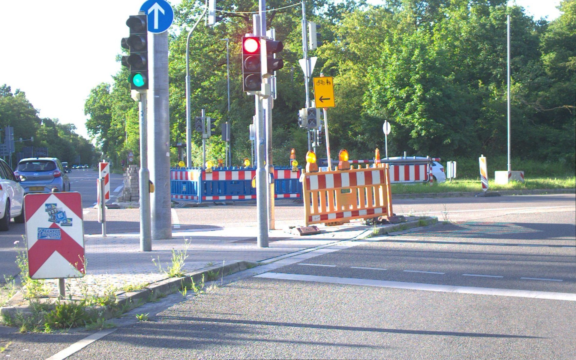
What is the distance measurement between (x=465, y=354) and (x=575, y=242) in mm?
9868

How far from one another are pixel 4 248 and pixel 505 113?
5576cm

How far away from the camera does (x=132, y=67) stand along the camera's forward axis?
599 inches

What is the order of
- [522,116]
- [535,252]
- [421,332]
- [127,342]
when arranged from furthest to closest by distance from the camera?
1. [522,116]
2. [535,252]
3. [421,332]
4. [127,342]

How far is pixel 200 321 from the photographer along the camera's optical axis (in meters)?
8.99

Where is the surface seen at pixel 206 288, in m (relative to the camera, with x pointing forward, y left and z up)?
(10.81, 0.84, -1.17)

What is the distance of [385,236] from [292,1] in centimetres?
6306

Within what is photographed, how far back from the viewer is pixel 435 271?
1298cm

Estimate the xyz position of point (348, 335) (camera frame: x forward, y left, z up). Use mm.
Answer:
(8520, -515, -1309)

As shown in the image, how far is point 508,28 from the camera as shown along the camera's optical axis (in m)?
73.3

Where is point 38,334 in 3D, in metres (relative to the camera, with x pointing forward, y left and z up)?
(8.59, 2.07, -1.31)

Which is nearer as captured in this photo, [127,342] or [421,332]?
[127,342]

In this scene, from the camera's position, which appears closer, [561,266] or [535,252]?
[561,266]

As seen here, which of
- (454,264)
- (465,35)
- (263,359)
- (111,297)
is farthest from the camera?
(465,35)

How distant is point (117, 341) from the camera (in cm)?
836

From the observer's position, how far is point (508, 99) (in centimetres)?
6622

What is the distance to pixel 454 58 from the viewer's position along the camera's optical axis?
73.1 meters

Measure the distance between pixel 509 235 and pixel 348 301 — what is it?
343 inches

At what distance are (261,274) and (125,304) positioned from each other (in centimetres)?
345

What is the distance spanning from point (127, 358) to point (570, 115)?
6518cm

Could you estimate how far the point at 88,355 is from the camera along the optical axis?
7.64 metres

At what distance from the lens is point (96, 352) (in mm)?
7688

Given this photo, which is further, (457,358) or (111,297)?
(111,297)
